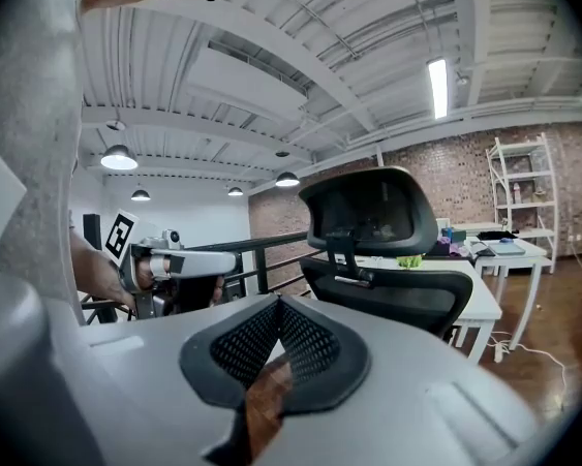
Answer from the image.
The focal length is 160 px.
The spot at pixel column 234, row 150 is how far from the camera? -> Roughly 3569 mm.
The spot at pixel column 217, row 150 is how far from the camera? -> Roughly 3395 mm.
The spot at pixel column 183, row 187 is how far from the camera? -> Roughly 4861 mm.
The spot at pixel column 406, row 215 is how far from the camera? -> Roughly 263 mm.
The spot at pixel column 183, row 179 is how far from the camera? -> Roughly 4812 mm.
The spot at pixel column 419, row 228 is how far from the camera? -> Roughly 252 mm.
